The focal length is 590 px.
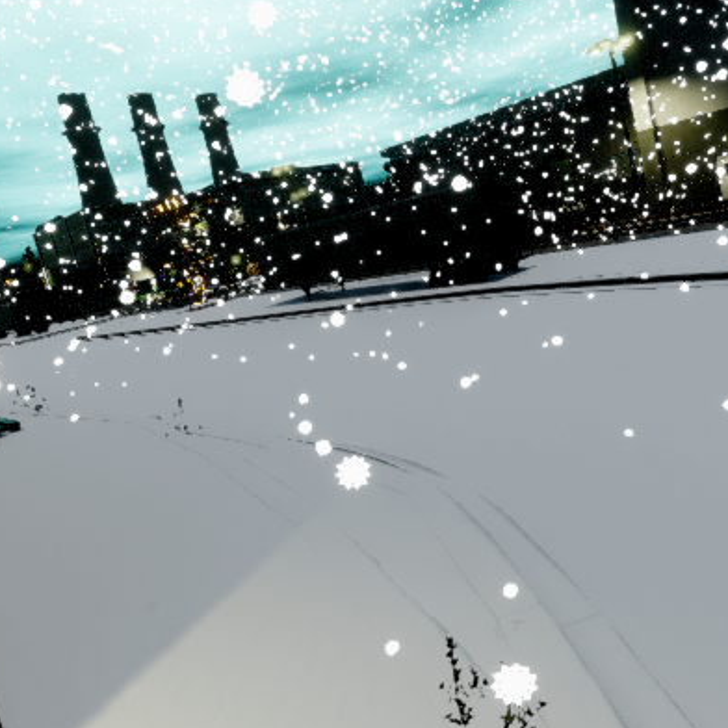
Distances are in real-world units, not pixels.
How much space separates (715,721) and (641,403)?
4.88 meters

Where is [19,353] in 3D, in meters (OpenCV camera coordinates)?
(-24.66, -1.15, 45.99)

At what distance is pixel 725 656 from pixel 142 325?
1600 inches

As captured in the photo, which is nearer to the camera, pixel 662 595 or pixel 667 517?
pixel 662 595

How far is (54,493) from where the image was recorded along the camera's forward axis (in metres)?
9.79

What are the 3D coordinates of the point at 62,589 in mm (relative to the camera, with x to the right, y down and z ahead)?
(-2935, 2163, 6547)

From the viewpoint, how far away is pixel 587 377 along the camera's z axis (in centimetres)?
921

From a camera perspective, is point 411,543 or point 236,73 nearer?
point 236,73

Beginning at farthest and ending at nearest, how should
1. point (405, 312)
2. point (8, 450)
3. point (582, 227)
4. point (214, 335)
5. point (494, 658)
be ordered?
point (582, 227) > point (214, 335) > point (405, 312) > point (8, 450) > point (494, 658)

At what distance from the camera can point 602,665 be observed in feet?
12.6

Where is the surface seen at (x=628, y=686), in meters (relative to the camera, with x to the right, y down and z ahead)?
(1.59, 1.89, 3.67)

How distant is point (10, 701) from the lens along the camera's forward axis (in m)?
4.99

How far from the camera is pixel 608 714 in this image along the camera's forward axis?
10.7 ft

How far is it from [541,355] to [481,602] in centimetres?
737

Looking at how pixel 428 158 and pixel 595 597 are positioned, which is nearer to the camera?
pixel 595 597

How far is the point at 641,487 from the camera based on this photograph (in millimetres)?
5758

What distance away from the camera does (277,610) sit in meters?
5.12

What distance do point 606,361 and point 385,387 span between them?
13.8 feet

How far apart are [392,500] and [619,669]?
9.58 feet

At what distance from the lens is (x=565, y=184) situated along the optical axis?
3148 cm

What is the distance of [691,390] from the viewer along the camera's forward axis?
7.63m

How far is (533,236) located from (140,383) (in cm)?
2462

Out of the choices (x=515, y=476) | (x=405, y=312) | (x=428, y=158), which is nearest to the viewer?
(x=515, y=476)
